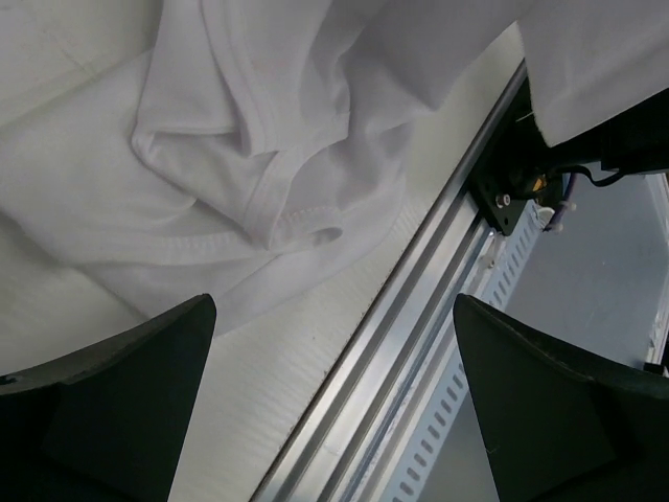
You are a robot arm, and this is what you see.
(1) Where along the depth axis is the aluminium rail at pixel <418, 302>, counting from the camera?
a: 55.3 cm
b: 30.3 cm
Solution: b
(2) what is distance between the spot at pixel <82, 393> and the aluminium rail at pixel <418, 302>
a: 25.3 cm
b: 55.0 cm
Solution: a
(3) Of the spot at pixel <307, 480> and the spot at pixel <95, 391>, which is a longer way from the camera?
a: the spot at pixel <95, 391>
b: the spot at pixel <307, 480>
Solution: b
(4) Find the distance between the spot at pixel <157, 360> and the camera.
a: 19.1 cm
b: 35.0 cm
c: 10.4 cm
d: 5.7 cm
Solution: c
